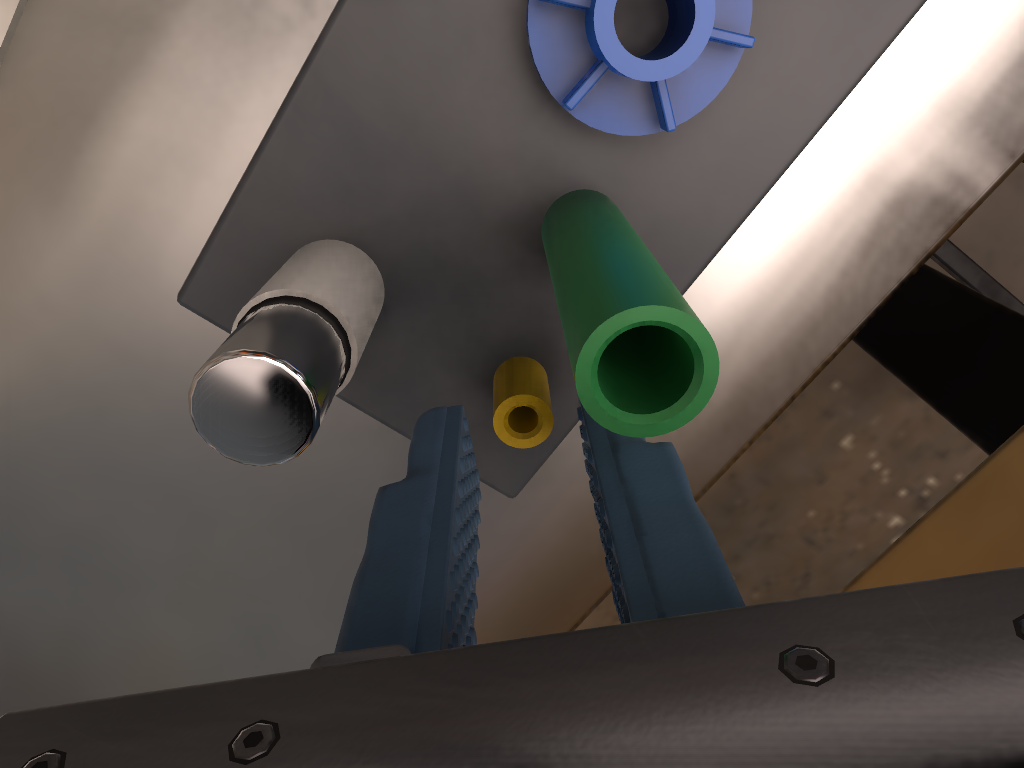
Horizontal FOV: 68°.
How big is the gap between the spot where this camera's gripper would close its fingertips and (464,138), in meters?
0.066

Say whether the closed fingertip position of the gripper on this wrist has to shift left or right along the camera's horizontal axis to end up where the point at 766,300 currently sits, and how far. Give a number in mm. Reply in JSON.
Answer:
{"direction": "right", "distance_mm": 61}

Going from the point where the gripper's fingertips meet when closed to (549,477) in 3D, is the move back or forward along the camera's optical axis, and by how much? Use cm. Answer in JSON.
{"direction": "forward", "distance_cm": 4.7}

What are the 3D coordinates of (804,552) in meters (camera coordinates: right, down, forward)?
(0.432, 0.249, 1.112)

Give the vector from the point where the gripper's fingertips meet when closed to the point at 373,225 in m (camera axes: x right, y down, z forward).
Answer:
(-0.035, -0.047, 0.009)

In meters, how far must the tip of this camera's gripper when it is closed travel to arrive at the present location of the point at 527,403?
0.008

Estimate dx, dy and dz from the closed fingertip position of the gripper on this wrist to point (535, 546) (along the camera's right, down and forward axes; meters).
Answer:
(0.004, 0.037, 0.057)

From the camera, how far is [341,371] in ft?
0.451

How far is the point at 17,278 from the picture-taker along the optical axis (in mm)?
184

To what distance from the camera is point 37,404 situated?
198mm

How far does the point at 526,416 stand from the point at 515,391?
0.012 metres

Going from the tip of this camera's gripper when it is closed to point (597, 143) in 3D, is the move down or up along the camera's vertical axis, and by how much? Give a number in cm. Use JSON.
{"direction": "up", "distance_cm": 6.4}

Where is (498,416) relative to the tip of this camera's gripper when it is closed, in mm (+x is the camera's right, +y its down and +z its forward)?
(-6, -4, 5)

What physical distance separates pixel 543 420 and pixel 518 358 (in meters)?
0.022

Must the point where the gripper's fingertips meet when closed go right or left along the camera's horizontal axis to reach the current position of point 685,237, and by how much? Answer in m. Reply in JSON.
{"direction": "right", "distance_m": 0.037}

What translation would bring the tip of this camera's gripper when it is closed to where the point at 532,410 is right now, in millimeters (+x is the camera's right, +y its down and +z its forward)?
(2, -5, 16)

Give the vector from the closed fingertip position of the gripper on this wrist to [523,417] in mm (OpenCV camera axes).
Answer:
(0, -3, 15)

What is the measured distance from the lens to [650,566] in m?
0.101

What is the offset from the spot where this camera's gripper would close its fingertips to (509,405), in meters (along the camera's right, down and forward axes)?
(-0.004, -0.006, 0.004)

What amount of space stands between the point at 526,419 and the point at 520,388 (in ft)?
0.037
